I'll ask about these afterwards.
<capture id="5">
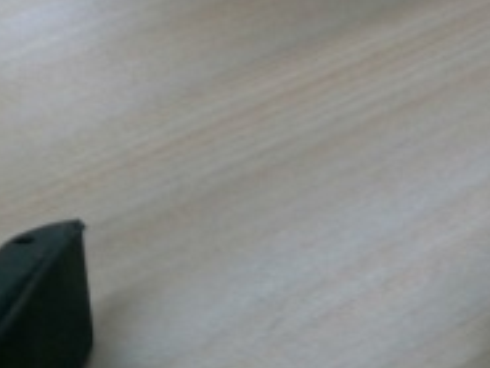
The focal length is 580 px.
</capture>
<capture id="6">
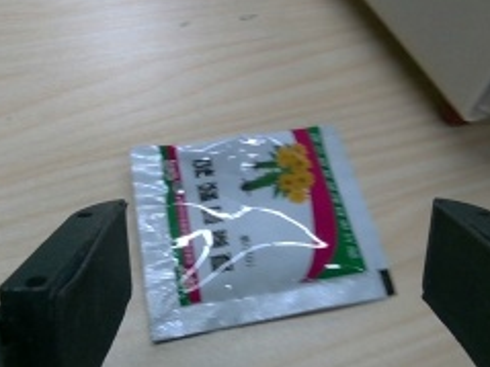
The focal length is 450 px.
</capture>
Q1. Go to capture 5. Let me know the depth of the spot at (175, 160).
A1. 0.125 m.

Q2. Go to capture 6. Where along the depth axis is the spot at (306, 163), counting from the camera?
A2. 0.165 m.

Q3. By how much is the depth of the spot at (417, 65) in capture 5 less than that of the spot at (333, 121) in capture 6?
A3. 0.056 m.

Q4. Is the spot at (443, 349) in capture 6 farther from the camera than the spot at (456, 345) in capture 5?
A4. Yep.

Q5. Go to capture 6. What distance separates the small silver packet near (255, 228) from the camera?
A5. 0.154 m.

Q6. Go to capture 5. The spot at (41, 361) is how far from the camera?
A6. 0.073 m.

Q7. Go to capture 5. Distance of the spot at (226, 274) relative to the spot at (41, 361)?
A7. 0.043 m.

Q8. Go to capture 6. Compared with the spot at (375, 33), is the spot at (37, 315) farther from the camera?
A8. Nope.

